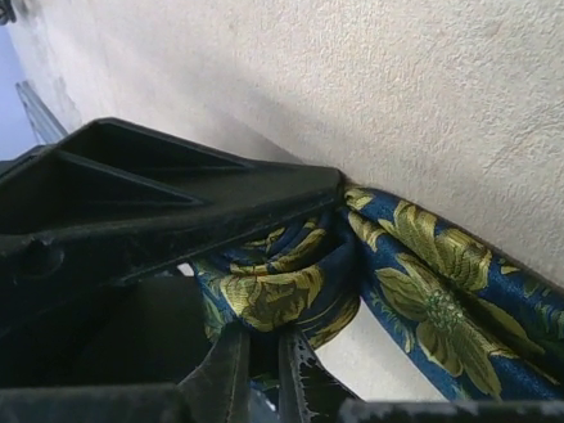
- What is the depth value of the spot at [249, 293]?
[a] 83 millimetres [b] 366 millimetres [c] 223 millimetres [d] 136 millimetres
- d
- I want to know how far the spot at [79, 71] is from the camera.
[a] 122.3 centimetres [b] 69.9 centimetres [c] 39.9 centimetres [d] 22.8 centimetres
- c
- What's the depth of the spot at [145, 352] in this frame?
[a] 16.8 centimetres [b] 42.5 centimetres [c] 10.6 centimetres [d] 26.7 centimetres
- a
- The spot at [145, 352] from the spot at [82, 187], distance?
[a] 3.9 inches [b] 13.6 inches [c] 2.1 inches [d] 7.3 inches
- c
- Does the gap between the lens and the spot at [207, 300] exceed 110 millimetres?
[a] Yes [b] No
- a
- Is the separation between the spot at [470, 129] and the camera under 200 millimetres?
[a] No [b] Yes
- b
